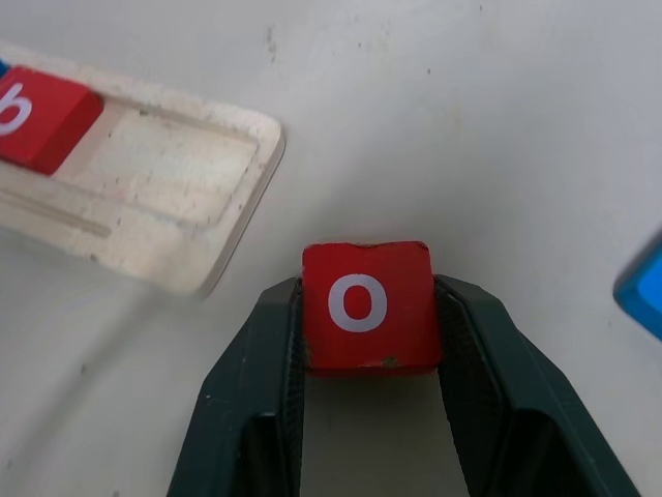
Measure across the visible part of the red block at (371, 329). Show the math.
Actual size ~ 2.8 cm
Endpoints: (370, 246), (373, 375)
Size in pixels = sqrt((373 - 370)**2 + (375 - 246)**2) = 129 px
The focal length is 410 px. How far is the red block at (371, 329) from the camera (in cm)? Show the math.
Distance = focal length * actual size / size in pixels = 410 * 2.8 / 129 = 8.9 cm
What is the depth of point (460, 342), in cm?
7.5
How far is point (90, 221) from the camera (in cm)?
11.2
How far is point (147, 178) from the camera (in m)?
0.121
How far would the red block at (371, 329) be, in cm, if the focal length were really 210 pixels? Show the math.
Distance = focal length * actual size / size in pixels = 210 * 2.8 / 129 = 4.6 cm
